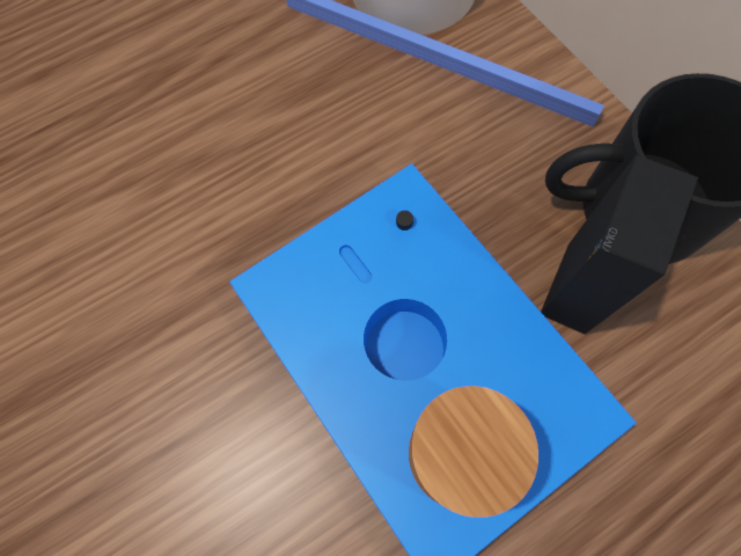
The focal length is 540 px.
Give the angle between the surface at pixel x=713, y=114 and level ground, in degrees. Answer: 90
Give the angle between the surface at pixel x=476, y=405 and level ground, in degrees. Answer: 0
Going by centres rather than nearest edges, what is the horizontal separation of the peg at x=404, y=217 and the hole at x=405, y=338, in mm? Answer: 74
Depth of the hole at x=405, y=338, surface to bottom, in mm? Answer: 27
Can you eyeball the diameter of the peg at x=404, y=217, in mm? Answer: 11
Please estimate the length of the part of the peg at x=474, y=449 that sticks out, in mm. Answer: 59
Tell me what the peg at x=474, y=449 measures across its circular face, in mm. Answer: 55
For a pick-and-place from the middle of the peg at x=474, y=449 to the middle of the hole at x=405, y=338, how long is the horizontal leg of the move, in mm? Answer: 69
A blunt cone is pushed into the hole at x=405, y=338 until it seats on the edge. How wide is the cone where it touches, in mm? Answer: 49
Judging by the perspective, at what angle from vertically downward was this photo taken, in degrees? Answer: 20
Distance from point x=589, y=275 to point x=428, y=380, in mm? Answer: 103
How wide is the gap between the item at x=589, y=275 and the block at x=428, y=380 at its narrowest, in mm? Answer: 11
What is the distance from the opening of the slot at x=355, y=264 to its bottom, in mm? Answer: 3
